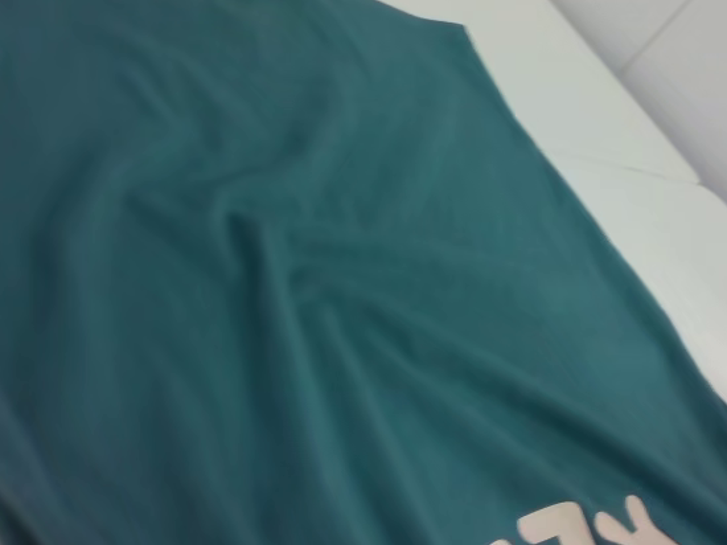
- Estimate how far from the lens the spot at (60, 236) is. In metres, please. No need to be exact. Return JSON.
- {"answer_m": 0.29}
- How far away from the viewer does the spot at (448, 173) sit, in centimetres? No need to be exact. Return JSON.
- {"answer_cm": 52}
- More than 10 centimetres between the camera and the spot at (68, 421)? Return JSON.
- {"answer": true}
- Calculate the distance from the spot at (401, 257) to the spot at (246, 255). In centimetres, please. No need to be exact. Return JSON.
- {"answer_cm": 10}
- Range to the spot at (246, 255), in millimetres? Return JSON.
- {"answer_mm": 342}
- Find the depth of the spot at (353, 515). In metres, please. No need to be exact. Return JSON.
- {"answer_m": 0.28}
